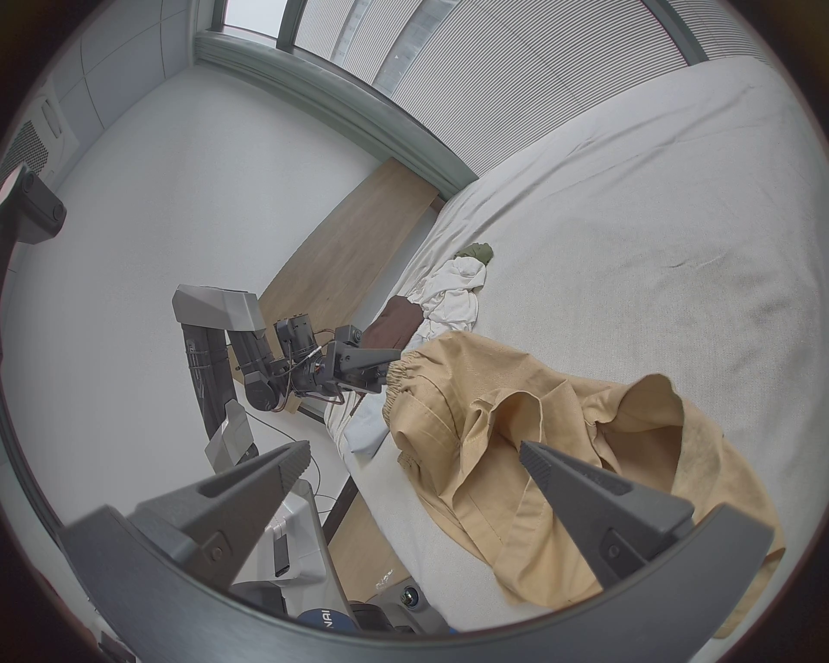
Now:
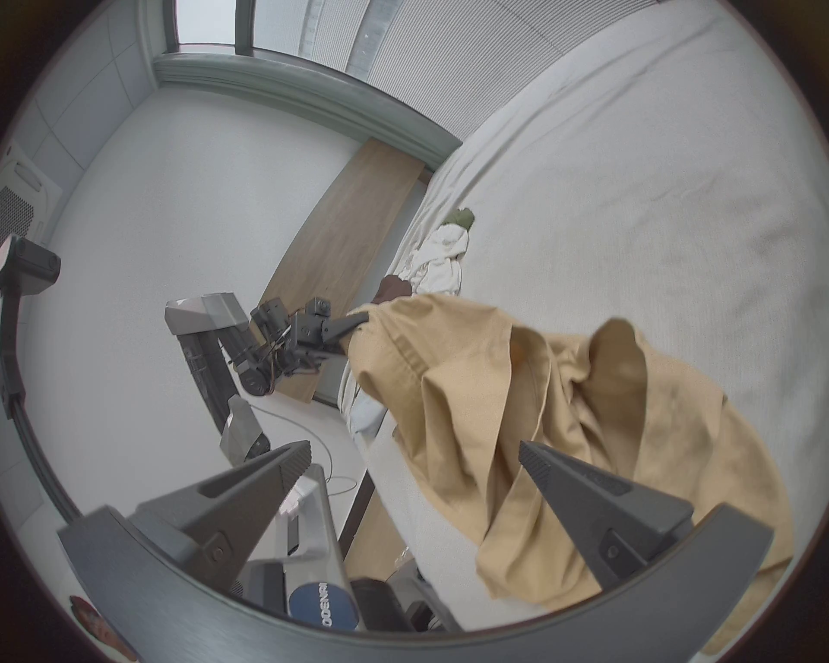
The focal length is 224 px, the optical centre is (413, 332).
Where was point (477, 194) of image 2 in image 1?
[496, 231]
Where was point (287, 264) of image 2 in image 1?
[292, 268]
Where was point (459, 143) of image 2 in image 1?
[475, 177]
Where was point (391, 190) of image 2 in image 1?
[404, 212]
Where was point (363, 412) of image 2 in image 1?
[360, 433]
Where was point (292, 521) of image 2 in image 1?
[279, 540]
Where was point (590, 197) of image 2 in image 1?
[613, 255]
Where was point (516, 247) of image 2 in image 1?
[538, 290]
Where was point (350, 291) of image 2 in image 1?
[351, 304]
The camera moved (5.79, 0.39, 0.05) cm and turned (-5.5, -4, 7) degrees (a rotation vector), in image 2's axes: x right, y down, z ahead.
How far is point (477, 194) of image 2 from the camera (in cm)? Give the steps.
Match in image 1: (496, 231)
Lens distortion: too large to triangulate
Estimated depth ≈ 50.9 cm
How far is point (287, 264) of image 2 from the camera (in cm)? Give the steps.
Match in image 1: (292, 268)
Lens distortion: too large to triangulate
Estimated depth ≈ 92.6 cm
